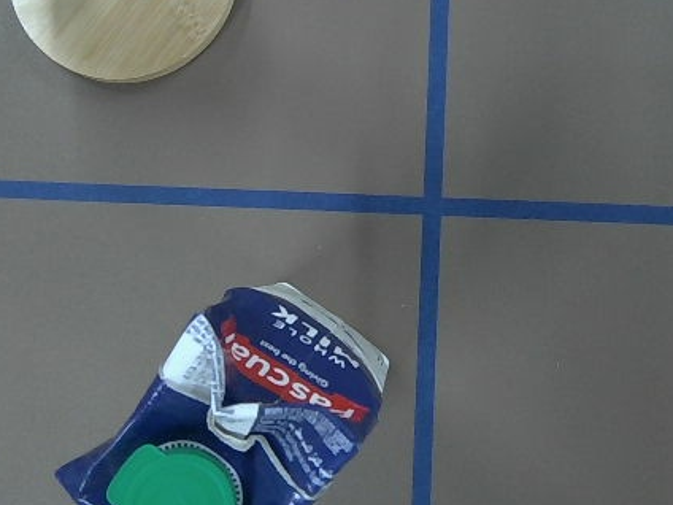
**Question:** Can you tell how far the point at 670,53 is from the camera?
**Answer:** approx. 0.393 meters

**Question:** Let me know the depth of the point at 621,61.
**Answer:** approx. 0.395 meters

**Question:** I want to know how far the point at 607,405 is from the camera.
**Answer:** approx. 0.390 meters

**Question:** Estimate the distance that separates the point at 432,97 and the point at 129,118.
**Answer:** approx. 0.168 meters

